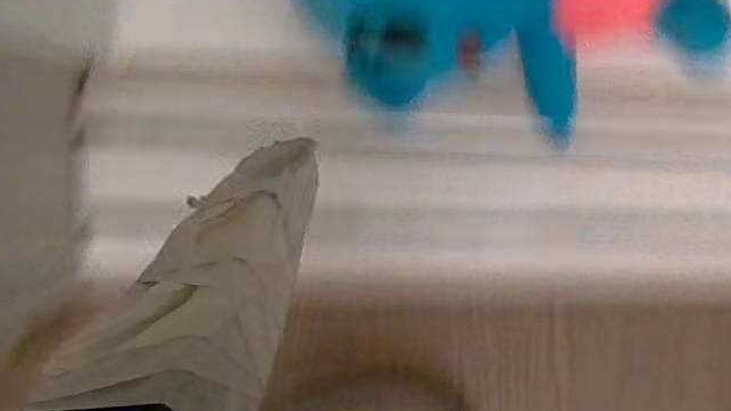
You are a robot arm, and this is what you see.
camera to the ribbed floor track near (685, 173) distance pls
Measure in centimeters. 36.6
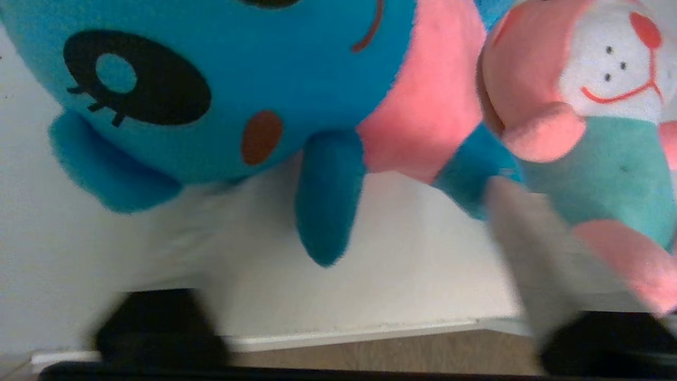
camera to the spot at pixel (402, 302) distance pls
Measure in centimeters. 16.1
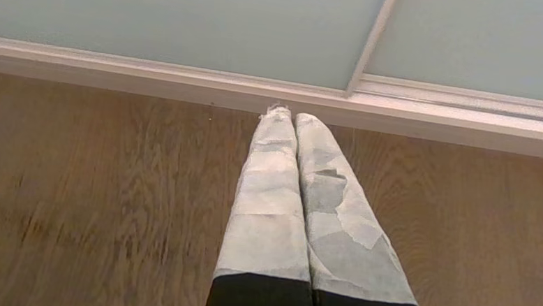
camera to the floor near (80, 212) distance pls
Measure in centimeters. 70.5
